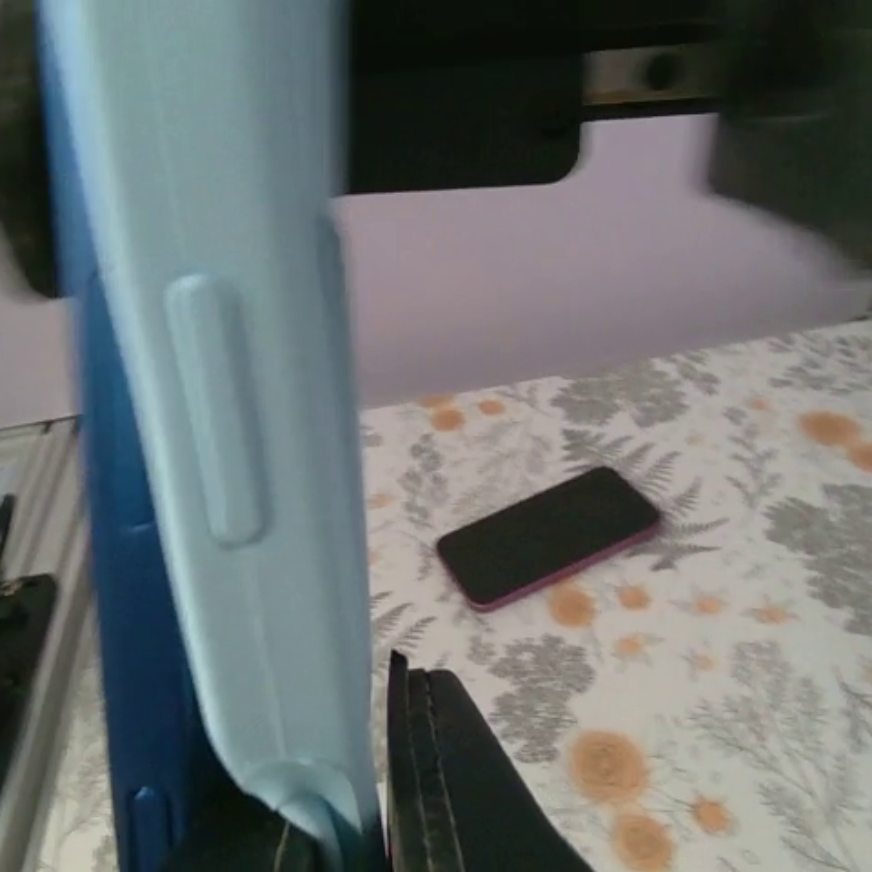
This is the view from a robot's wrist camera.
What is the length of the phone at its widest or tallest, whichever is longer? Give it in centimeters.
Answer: ~14.7 centimeters
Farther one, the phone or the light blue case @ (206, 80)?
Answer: The phone
